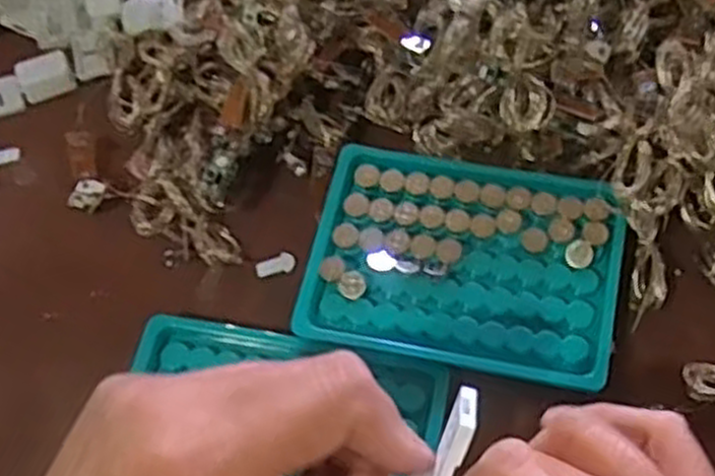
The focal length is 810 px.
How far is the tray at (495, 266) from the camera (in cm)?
35.6
